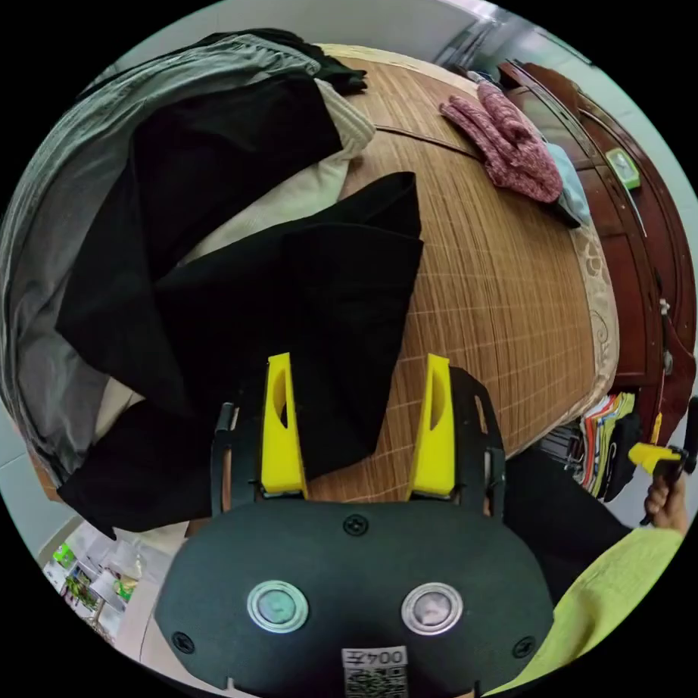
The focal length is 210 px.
For the point at (341, 177) versus the point at (531, 325), the deeper object is the point at (531, 325).
Of the pair the point at (352, 491) and the point at (447, 322), the one farther out is the point at (447, 322).
The distance of the point at (511, 239) from the point at (525, 312) is about 7 inches.
The estimated distance from the point at (528, 376) to the point at (352, 491) is 18 inches.
From where the picture was taken, the point at (528, 376) is about 15 inches away.
From the point at (447, 322) to the point at (531, 325) it is 11 inches.
